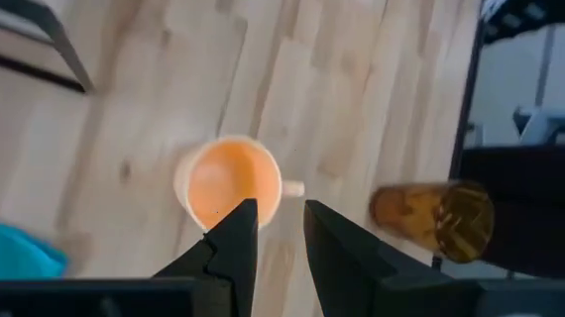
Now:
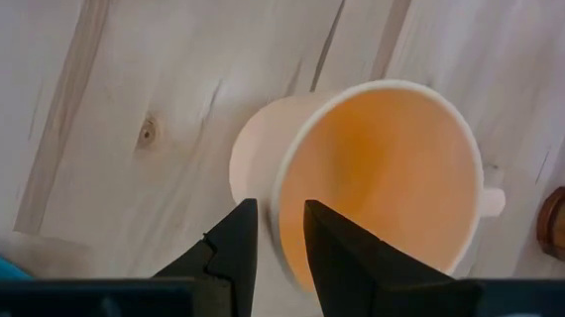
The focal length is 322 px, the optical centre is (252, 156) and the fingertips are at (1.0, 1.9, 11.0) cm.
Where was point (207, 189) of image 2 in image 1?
[161, 200]
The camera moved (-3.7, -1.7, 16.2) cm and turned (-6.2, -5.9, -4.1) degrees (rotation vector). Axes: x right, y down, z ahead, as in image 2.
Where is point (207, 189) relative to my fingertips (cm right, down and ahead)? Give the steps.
In image 1: (161, 200)
Lens distortion: small
Without the rotation = (161, 200) rotated by (6.2, 5.9, 4.1) degrees = (195, 159)
Disparity in y = 159 − 189 = -30 px
Pixels from centre = 159 − 156 = 3 px
Depth = (focal length × move down − pixels from centre × move ahead) ÷ disparity = (322 × (-1.7) − 3 × 16.2) ÷ (-30) = (-547.4 − 48.6) ÷ (-30) = -596 ÷ (-30) = 19.9 cm
Right of the camera = (x − centre x) × depth ÷ focal length = (207 − 252) × 19.9 ÷ 322 = -2.8 cm
Down from the camera = (y − centre y) × depth ÷ focal length = (189 − 156) × 19.9 ÷ 322 = 2.0 cm
Offset = (right, down, depth) − fingertips = (-2.8, 2.0, 19.9) − (1.0, 1.9, 11.0) = (-3.8, 0.1, 8.9) cm
Would the fingertips close on that exact spot? no
